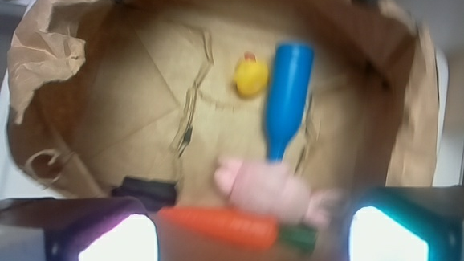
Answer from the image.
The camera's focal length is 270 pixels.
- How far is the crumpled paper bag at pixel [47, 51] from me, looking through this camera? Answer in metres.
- The depth is 0.127 m.
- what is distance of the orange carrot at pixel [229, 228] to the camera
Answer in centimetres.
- 19.7 cm, roughly.
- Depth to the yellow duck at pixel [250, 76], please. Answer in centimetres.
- Roughly 21.9 cm from the viewpoint.
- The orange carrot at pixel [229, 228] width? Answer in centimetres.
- I'd estimate 2.4 cm.
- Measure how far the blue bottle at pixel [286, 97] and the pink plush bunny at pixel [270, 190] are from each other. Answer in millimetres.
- 74 mm
